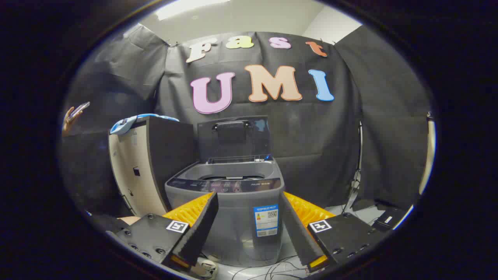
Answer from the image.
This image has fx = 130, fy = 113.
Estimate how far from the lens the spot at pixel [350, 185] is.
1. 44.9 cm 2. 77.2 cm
2

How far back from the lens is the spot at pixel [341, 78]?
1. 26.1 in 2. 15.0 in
1

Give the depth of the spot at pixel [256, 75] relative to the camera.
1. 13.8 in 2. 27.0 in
2

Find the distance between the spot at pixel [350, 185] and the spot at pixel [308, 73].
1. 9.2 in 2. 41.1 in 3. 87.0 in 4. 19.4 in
2

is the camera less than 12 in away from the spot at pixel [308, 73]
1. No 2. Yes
1

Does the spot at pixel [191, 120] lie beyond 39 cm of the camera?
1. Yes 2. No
1

